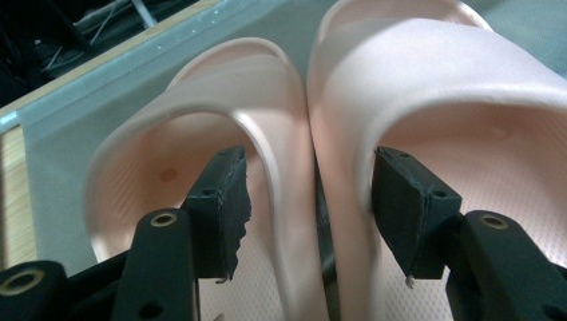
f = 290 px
[INFO] farther item, point column 15, row 214 vs point column 88, row 103: point column 88, row 103
[INFO] farther item, point column 100, row 95 vs point column 18, row 178: point column 100, row 95
[INFO] Euclidean distance point column 42, row 138 to point column 15, row 214: 3 in
[INFO] point column 20, row 143 distance to camera: 9 in
[INFO] estimated depth of point column 42, row 138: 9 in
